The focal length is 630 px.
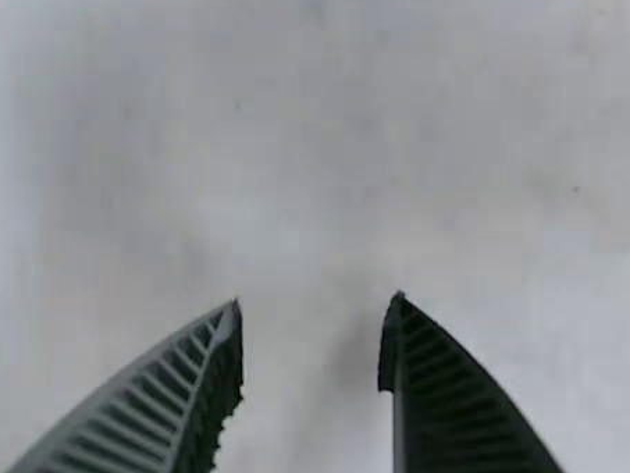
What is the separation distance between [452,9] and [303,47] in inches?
1.61

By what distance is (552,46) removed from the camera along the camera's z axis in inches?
6.27

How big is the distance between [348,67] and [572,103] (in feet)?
0.188

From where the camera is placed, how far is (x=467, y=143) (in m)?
0.163

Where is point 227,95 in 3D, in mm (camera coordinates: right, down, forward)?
(-26, -41, 181)

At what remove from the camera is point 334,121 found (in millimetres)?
172

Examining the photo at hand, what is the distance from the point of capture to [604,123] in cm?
15.5

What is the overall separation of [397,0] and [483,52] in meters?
0.027

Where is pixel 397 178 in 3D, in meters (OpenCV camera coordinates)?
(0.022, -0.015, 0.167)

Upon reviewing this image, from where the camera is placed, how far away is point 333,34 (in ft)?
0.569

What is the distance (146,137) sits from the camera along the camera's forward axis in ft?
0.614

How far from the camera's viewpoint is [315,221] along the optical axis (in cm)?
17.3

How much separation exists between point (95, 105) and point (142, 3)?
1.37 inches

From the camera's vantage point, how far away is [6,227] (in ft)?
0.652

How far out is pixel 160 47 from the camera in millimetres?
187

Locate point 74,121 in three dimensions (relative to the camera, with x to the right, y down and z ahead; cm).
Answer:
(-7.6, -3.6, 19.4)

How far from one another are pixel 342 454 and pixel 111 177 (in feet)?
0.344

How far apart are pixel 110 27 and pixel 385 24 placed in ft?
0.283
